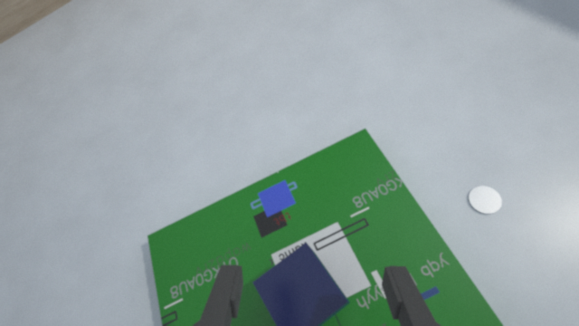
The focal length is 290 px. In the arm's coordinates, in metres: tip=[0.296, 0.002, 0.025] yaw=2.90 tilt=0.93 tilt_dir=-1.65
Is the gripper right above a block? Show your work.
Block: pixel (300, 291)
Where the gripper would land if lowered straight down: (323, 281)
Gap right in the picture ≈ -0.014 m
Gap up in the picture ≈ -0.006 m
Picture right, in the arm's axes = (cos(yaw), sin(yaw)) = (cos(2.90), sin(2.90)) = (-0.971, 0.239)
Picture up, in the arm's axes = (-sin(yaw), cos(yaw)) = (-0.239, -0.971)
Move = gap right * picture right + gap up * picture up = -0.014 * (-0.971, 0.239) + (-0.006) * (-0.239, -0.971) = (0.015, 0.002) m
New position = tip + move = (0.296, 0.002) + (0.015, 0.002) = (0.311, 0.004) m
Distance to move = sqrt(0.015^2 + 0.002^2) = 0.015 m
Lined up (within 0.02 m)? 0.015 < 0.02, so yes
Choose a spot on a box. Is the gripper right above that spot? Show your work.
Box: pixel (339, 226)
Where the gripper would land if lowered straight down: (323, 281)
Gap right in the picture ≈ 0.011 m
Gap up in the picture ≈ 0.044 m
Picture right, in the arm's axes = (cos(yaw), sin(yaw)) = (cos(2.90), sin(2.90)) = (-0.971, 0.239)
Picture up, in the arm's axes = (-sin(yaw), cos(yaw)) = (-0.239, -0.971)
Move = gap right * picture right + gap up * picture up = 0.011 * (-0.971, 0.239) + 0.044 * (-0.239, -0.971) = (-0.021, -0.040) m
New position = tip + move = (0.296, 0.002) + (-0.021, -0.040) = (0.275, -0.038) m
Distance to move = sqrt((-0.021)^2 + (-0.040)^2) = 0.045 m
Lined up (within 0.02 m)? 0.045 >= 0.02, so no
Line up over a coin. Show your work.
Coin: pixel (485, 200)
Where the gripper would land if lowered straight down: (323, 281)
Gap right in the picture ≈ 0.128 m
Gap up in the picture ≈ 0.063 m
Picture right, in the arm's axes = (cos(yaw), sin(yaw)) = (cos(2.90), sin(2.90)) = (-0.971, 0.239)
Picture up, in the arm's axes = (-sin(yaw), cos(yaw)) = (-0.239, -0.971)
Move = gap right * picture right + gap up * picture up = 0.128 * (-0.971, 0.239) + 0.063 * (-0.239, -0.971) = (-0.139, -0.031) m
New position = tip + move = (0.296, 0.002) + (-0.139, -0.031) = (0.157, -0.029) m
Distance to move = sqrt((-0.139)^2 + (-0.031)^2) = 0.142 m
Lined up before moving (within 0.02 m)? 0.142 >= 0.02, so no
